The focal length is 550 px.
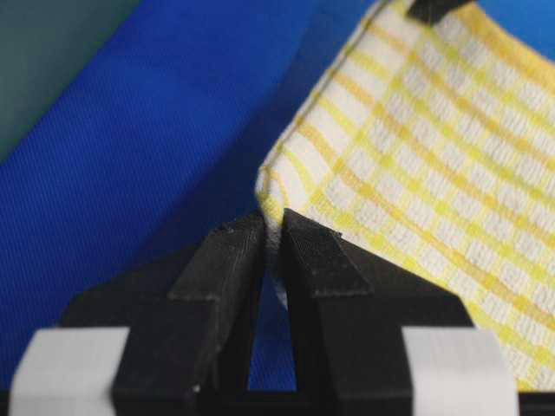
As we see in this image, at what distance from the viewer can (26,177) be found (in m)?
0.204

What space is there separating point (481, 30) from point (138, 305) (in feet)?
0.645

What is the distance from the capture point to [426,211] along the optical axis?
0.675ft

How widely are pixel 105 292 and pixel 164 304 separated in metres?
0.011

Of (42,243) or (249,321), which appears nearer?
(249,321)

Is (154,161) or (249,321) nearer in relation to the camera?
(249,321)

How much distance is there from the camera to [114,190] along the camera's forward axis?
0.208 metres

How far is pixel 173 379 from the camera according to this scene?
0.230ft

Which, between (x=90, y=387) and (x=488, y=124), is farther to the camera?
(x=488, y=124)

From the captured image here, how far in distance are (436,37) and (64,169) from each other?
0.158 meters

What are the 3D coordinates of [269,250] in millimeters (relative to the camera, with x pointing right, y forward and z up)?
(0, 153, -13)

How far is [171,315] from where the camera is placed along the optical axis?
0.084 meters

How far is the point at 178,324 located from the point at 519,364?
0.495ft

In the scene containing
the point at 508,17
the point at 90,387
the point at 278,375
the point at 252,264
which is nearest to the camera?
the point at 90,387

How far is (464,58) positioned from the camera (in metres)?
0.225

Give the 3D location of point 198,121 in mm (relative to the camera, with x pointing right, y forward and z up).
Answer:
(-28, 219, 33)

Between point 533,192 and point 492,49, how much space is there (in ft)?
0.202

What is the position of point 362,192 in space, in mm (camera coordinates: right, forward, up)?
(35, 206, 4)

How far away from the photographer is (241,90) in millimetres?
224

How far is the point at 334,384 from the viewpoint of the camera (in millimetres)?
71

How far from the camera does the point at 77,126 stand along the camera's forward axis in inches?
8.45

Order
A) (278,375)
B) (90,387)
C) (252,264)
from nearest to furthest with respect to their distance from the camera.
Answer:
1. (90,387)
2. (252,264)
3. (278,375)

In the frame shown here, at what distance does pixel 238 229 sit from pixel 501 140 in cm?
13.1
